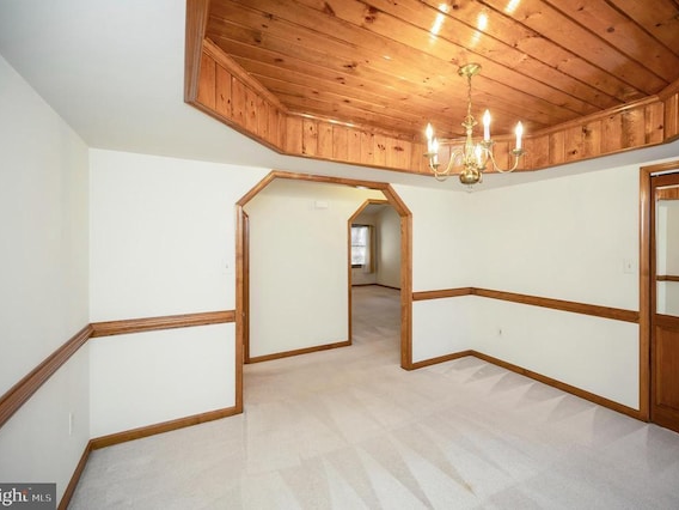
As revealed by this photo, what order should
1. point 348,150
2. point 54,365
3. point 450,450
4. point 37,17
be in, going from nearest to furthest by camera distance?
1. point 37,17
2. point 54,365
3. point 450,450
4. point 348,150

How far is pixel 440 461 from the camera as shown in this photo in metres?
2.11

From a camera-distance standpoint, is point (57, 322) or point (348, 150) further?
point (348, 150)

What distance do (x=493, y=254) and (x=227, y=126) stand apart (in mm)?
3417

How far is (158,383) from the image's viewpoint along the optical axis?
8.60 ft

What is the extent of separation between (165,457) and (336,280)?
113 inches

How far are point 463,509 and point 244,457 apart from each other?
56.3 inches

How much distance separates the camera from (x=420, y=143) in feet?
9.96

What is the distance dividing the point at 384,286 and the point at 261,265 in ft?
23.7

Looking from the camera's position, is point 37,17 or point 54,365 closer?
point 37,17

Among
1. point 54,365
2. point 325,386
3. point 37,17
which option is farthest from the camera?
point 325,386

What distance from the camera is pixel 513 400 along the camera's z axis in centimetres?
295

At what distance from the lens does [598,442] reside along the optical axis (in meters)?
2.27

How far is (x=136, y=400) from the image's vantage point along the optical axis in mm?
2549

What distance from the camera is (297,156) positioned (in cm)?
253

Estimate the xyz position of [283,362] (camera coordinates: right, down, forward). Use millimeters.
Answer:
(-697, 1363, 4131)

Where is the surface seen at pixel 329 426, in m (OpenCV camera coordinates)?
(-0.07, 1.38, 2.59)

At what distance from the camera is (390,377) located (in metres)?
3.53

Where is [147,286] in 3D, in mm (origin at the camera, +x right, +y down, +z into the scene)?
(-1503, 248, 2610)

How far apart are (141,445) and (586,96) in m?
4.00

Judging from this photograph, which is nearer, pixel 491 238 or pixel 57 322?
pixel 57 322

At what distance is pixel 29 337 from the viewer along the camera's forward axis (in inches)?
59.3

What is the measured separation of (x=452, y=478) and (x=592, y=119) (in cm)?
281
